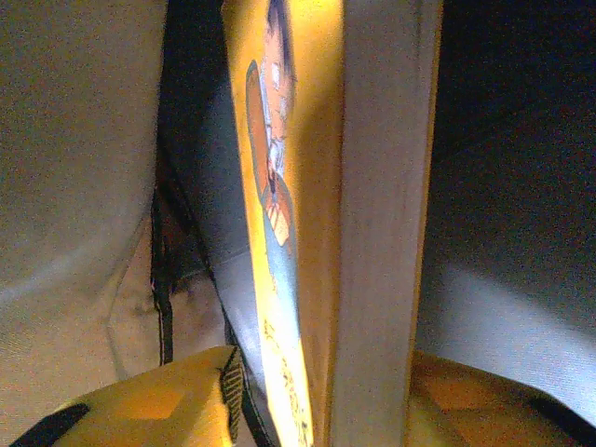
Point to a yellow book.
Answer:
(279,232)

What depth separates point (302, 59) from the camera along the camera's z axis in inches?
2.52

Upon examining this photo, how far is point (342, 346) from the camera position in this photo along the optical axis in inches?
2.45

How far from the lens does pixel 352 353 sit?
6.2 centimetres

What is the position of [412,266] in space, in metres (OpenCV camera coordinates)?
(0.019, 0.007, 0.062)

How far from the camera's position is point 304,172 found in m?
0.068

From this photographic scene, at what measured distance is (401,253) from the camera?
6.1cm

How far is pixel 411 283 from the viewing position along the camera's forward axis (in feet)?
0.205

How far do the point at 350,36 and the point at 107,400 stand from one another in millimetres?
73

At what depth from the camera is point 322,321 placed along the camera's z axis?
0.213ft

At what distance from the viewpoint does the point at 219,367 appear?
0.077 meters

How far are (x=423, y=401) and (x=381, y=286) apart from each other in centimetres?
2.2

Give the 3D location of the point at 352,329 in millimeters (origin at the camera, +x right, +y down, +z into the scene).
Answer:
(9, 18, 62)
